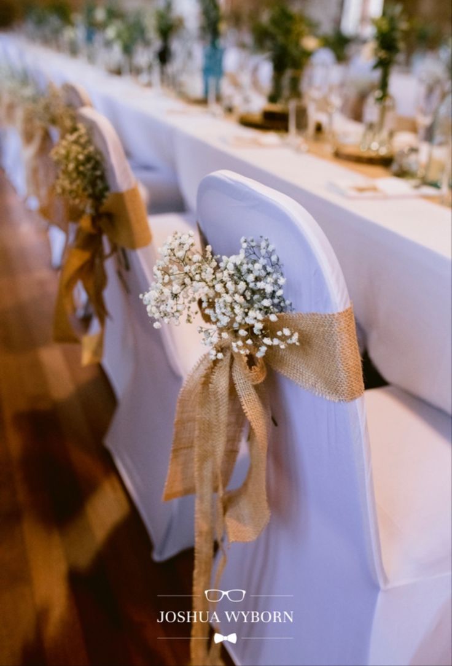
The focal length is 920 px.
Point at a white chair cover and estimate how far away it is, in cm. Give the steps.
Location: (142, 367)
Edges: (96, 111), (163, 557)
Apparent span = sqrt((163 - 96)^2 + (557 - 111)^2) = 451 px
Real span ≈ 91.3 cm
Distance from the camera = focal length * real span / apparent span = 920 * 91.3 / 451 = 186.2 cm
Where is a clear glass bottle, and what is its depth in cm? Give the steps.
Location: (379, 124)
Edges: (376, 154), (380, 91)
Apparent span = sqrt((380 - 376)^2 + (154 - 91)^2) = 63 px
Real span ≈ 14.6 cm
Distance from the camera = focal length * real span / apparent span = 920 * 14.6 / 63 = 213.2 cm
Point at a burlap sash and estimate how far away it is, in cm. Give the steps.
Location: (223, 432)
Edges: (193, 664), (308, 315)
Apparent span = sqrt((308 - 193)^2 + (664 - 315)^2) = 367 px
Real span ≈ 54.3 cm
Distance from the camera = focal length * real span / apparent span = 920 * 54.3 / 367 = 136.1 cm
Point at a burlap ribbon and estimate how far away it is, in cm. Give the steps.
Location: (92, 263)
Edges: (68, 342), (136, 186)
Apparent span = sqrt((136 - 68)^2 + (342 - 186)^2) = 170 px
Real span ≈ 33.8 cm
Distance from the camera = focal length * real span / apparent span = 920 * 33.8 / 170 = 182.9 cm
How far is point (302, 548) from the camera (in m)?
1.44
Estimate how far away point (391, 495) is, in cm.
143.9
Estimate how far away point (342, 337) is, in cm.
118.3
